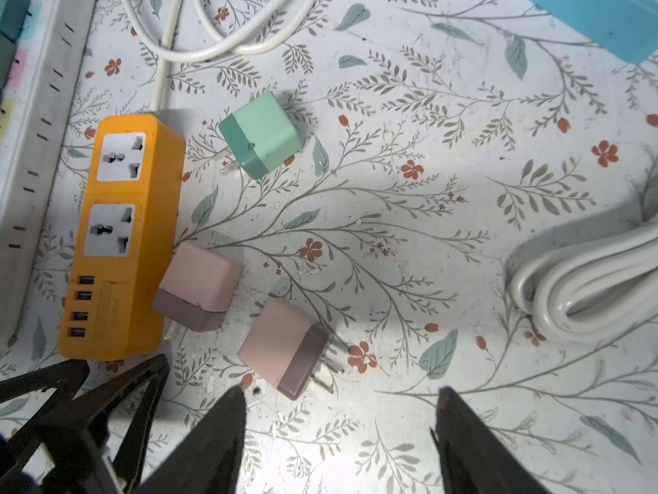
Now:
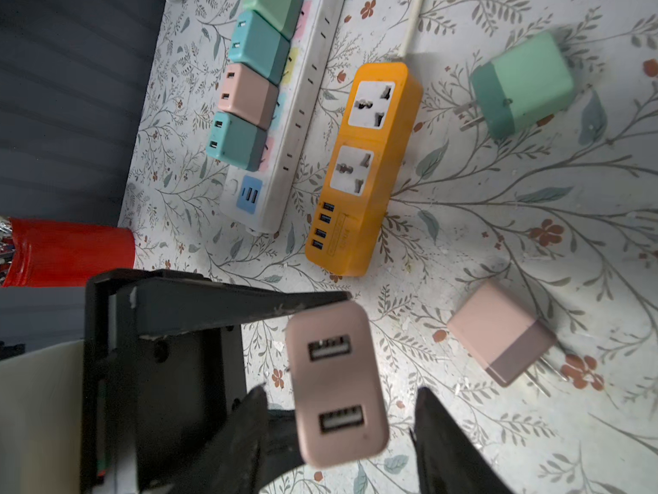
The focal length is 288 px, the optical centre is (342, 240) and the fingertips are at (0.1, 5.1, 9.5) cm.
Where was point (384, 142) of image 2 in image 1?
[146, 193]
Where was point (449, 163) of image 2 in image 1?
[222, 206]
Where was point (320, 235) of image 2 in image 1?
[80, 319]
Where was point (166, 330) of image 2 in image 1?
out of view
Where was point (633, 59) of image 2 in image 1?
[332, 114]
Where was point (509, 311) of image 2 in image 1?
[291, 325]
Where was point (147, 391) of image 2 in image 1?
out of view
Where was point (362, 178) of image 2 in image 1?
[125, 236]
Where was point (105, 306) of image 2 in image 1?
out of view
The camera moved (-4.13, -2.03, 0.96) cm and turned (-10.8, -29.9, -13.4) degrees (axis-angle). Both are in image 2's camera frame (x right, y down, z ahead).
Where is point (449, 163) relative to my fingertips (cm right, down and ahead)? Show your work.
Match in image 1: (222, 206)
Lens distortion: small
With the camera's turn undone = (222, 206) rotated by (10.8, 29.9, 13.4) degrees = (393, 143)
Parallax in x = 393 - 449 = -56 px
Pixels from centre = 393 - 342 = 51 px
Depth = (focal length * move right - pixels from centre * move ahead) / parallax = (288 * (-4.13) - 51 * 0.96) / (-56) = (-1189.44 - 48.96) / (-56) = -1238.4 / (-56) = 22.1 cm
Right of the camera ≈ 8.3 cm
Down from the camera ≈ -5.5 cm
From the fingertips = (right, down, depth) - fingertips = (8.3, -5.5, 22.1) - (0.1, 5.1, 9.5) = (8.2, -10.6, 12.6) cm
Between the fingers? no
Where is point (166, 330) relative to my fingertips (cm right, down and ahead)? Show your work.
Match in image 1: out of view, so can't triangulate
Depth ≈ 11.0 cm
Right of the camera ≈ -6.7 cm
Down from the camera ≈ 3.2 cm
From the fingertips = (right, down, depth) - fingertips = (-6.7, 3.2, 11.0) - (0.1, 5.1, 9.5) = (-6.8, -1.9, 1.5) cm
Between the fingers? no
